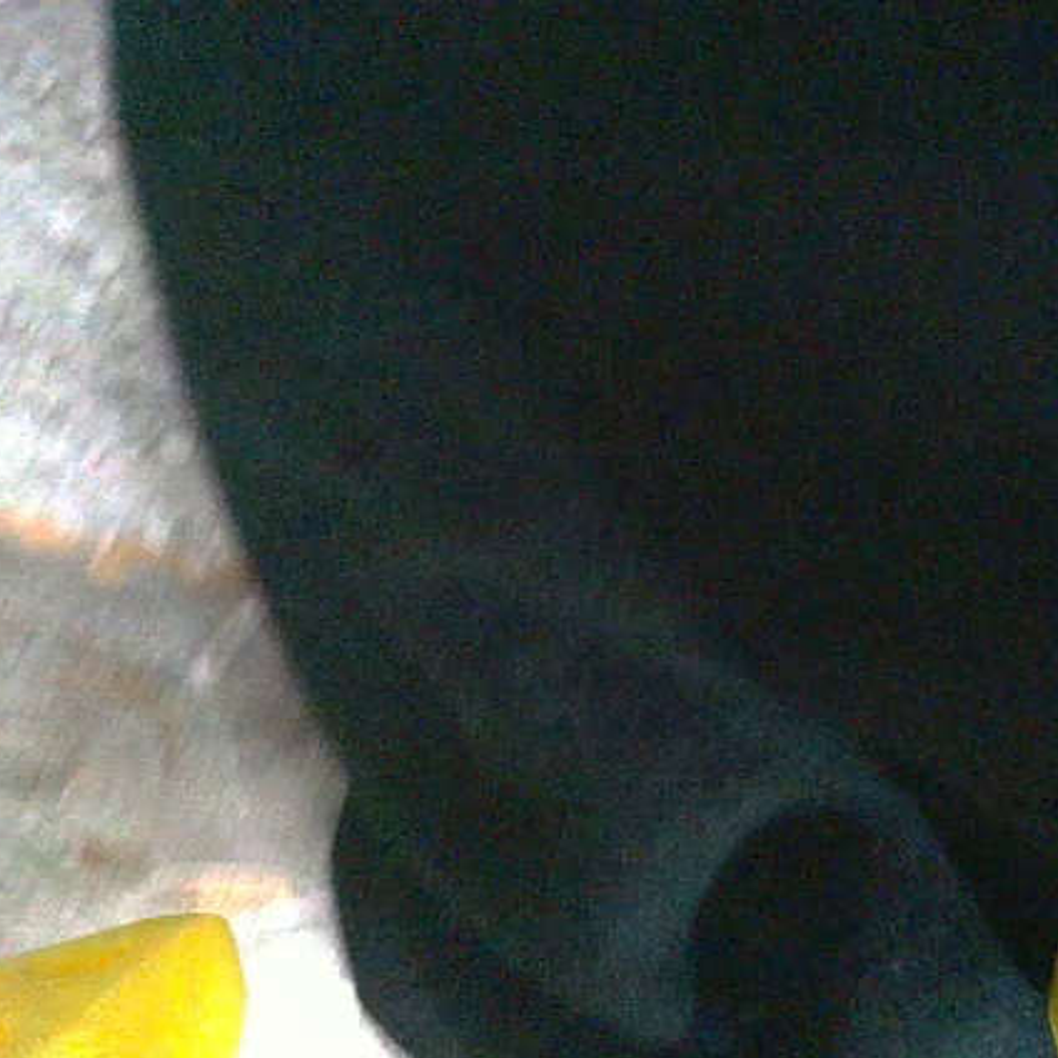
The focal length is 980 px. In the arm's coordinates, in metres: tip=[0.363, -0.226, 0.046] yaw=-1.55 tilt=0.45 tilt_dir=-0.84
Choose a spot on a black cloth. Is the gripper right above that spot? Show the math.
Black cloth: at (814, 455)
Where the gripper would land: (627, 943)
Offset right in the picture ~ 0.020 m
Offset up in the picture ~ 0.048 m
Picture right, in the arm's axes = (cos(yaw), sin(yaw)) = (cos(-1.55), sin(-1.55)) = (0.021, -1.000)
Picture up, in the arm's axes = (-sin(yaw), cos(yaw)) = (1.000, 0.021)
Move = offset right * picture right + offset up * picture up = 0.020 * (0.021, -1.000) + 0.048 * (1.000, 0.021) = (0.048, -0.019) m
Goal = tip + move = (0.363, -0.226) + (0.048, -0.019) = (0.411, -0.245) m
Distance to move = sqrt(0.048**2 + (-0.019)**2) = 0.052 m
Lined up (within 0.02 m)? 0.052 >= 0.02, so no
